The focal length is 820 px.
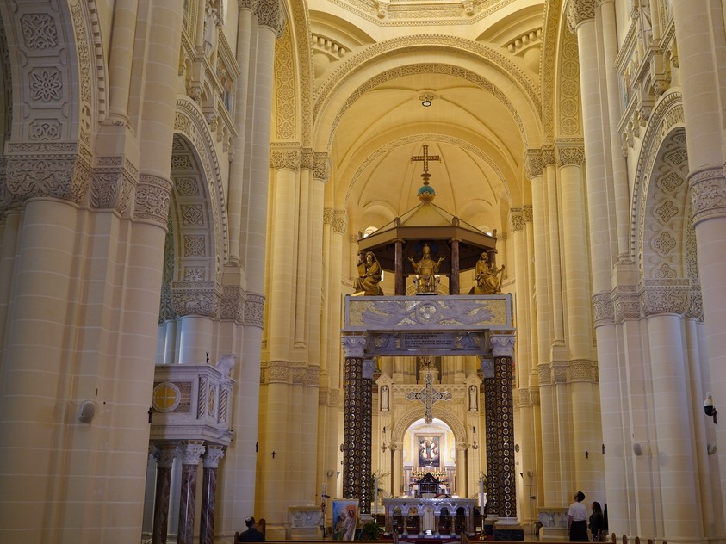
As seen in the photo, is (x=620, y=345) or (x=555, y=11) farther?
(x=555, y=11)

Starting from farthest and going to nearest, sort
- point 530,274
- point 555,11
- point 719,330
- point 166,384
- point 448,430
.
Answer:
point 448,430
point 530,274
point 555,11
point 166,384
point 719,330

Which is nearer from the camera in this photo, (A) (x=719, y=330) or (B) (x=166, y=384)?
(A) (x=719, y=330)

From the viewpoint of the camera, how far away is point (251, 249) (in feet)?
54.9

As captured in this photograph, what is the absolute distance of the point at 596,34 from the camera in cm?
1756

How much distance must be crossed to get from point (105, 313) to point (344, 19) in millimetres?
19450

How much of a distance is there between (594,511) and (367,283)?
9948 millimetres

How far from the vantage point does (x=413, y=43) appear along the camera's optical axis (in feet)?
91.6

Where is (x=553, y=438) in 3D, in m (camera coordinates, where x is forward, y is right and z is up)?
(22.50, 5.31, -4.64)

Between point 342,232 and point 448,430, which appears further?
point 448,430

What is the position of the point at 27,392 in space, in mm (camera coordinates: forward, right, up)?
(8823, -3567, -1291)

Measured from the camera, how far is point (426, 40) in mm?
27867

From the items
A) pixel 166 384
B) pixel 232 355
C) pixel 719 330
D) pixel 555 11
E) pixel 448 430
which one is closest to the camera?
pixel 719 330

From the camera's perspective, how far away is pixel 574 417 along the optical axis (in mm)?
21574

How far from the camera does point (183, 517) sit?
12518 millimetres

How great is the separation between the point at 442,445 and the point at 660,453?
29.7 metres

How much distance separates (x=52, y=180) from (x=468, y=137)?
25891 mm

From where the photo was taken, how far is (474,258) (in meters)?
25.8

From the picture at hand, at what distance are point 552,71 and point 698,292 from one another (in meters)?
12.0

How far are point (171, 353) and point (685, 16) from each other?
10.1 meters

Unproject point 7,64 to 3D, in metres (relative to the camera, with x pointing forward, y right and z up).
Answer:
(9.74, -4.16, 2.42)

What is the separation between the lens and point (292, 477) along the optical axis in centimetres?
2139

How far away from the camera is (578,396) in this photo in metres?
21.5
